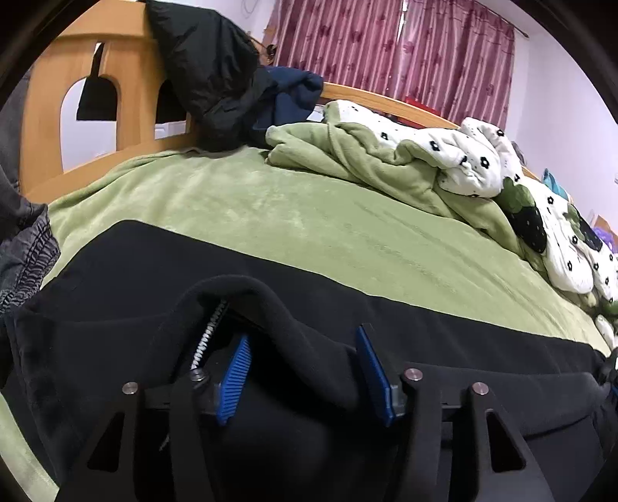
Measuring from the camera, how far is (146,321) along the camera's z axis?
0.430 ft

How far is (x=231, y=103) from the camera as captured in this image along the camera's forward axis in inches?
17.41

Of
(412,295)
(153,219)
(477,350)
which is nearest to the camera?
(477,350)

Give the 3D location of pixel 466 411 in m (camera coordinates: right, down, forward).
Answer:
(0.057, 0.051, 0.059)

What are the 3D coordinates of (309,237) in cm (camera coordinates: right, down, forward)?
(0.5, -3.5, 27.3)

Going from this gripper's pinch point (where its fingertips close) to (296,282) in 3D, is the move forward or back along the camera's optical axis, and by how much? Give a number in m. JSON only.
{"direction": "forward", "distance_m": 0.062}

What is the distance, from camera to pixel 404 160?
1.428 ft

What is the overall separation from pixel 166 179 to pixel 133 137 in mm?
163

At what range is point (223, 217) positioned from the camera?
0.277 meters

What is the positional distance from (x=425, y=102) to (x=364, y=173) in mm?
1855

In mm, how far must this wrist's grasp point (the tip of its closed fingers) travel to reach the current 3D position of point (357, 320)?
59

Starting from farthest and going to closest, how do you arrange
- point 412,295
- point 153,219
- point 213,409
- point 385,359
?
point 153,219, point 412,295, point 385,359, point 213,409

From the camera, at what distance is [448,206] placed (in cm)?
47.3

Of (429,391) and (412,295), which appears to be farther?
(412,295)

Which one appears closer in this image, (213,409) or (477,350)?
(213,409)

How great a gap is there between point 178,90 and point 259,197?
344mm

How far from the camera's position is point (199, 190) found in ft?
1.071

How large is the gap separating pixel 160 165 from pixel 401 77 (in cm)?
207.6

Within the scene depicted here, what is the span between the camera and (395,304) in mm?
199

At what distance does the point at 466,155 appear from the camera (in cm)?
38.6

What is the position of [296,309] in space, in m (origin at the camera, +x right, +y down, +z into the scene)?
(-0.006, 0.030, 0.170)

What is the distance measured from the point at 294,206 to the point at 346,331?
22.9 cm

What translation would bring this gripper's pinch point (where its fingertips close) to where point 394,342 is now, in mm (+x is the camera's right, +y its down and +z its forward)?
(68, 22, 35)

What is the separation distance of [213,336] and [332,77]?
86.76 inches

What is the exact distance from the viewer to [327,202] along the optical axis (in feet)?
1.218

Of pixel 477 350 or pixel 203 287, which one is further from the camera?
pixel 477 350

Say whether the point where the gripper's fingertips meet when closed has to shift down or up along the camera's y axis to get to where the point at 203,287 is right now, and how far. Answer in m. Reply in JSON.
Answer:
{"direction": "up", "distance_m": 0.026}
